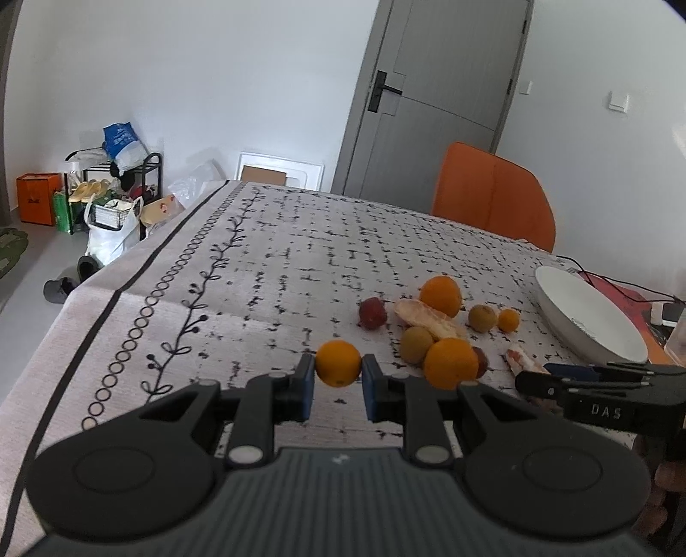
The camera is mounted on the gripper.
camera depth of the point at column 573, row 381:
166 millimetres
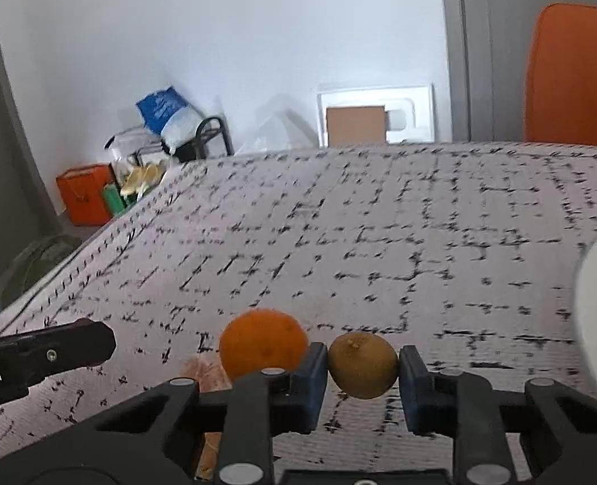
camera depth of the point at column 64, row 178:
2307 millimetres
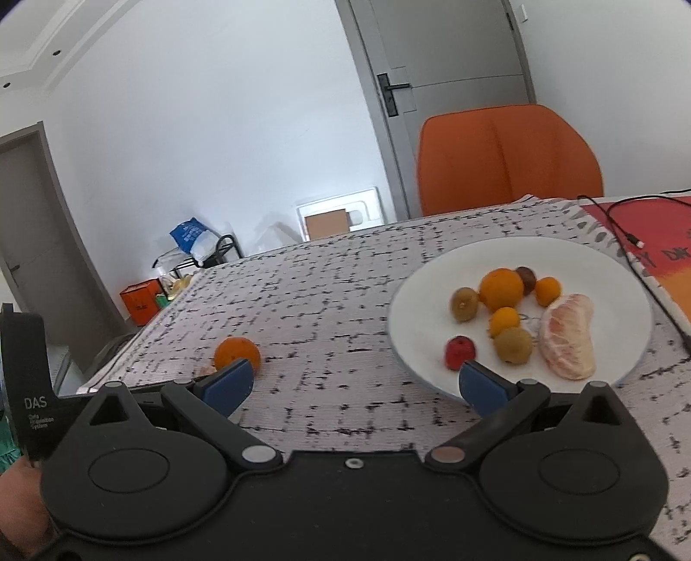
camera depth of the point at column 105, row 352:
2061 millimetres
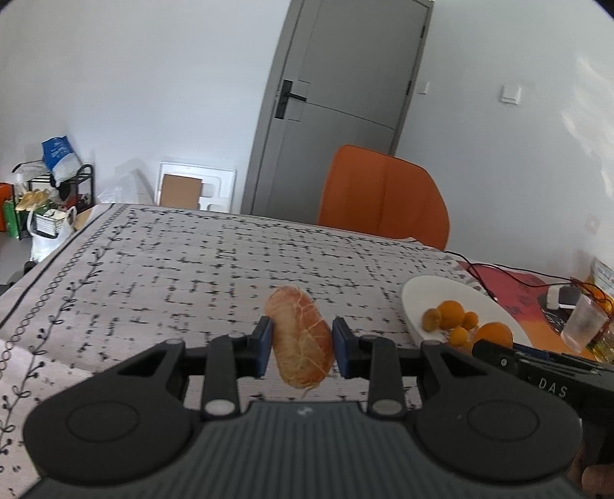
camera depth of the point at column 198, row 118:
1425 millimetres
